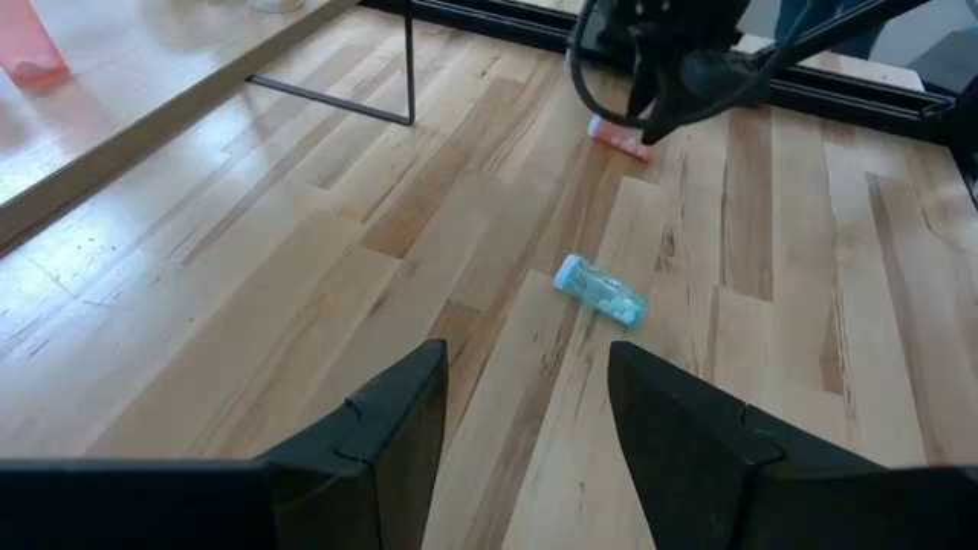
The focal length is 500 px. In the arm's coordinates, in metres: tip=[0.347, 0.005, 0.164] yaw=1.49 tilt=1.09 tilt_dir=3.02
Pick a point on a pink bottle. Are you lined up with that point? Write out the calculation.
Pink bottle: pixel (32, 61)
Spot straight below the gripper: below the image
Error right in the image ~ -0.215 m
Error up in the image ~ 0.161 m
Image right, in the arm's axes = (cos(yaw), sin(yaw)) = (cos(1.49), sin(1.49)) = (0.081, 0.997)
Image up, in the arm's axes = (-sin(yaw), cos(yaw)) = (-0.997, 0.081)
Move = error right * image right + error up * image up = -0.215 * (0.081, 0.997) + 0.161 * (-0.997, 0.081) = (-0.178, -0.201) m
Target = tip + move = (0.347, 0.005) + (-0.178, -0.201) = (0.169, -0.196) m
Distance to move = sqrt((-0.178)**2 + (-0.201)**2) = 0.268 m
Lined up (within 0.02 m)? 0.268 >= 0.02, so no
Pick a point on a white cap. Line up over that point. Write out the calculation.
White cap: pixel (572, 260)
Spot straight below the gripper: below the image
Error right in the image ~ 0.055 m
Error up in the image ~ 0.179 m
Image right, in the arm's axes = (cos(yaw), sin(yaw)) = (cos(1.49), sin(1.49)) = (0.081, 0.997)
Image up, in the arm's axes = (-sin(yaw), cos(yaw)) = (-0.997, 0.081)
Move = error right * image right + error up * image up = 0.055 * (0.081, 0.997) + 0.179 * (-0.997, 0.081) = (-0.174, 0.069) m
Target = tip + move = (0.347, 0.005) + (-0.174, 0.069) = (0.173, 0.074) m
Distance to move = sqrt((-0.174)**2 + 0.069**2) = 0.187 m
Lined up to begin with (within 0.02 m)? 0.187 >= 0.02, so no
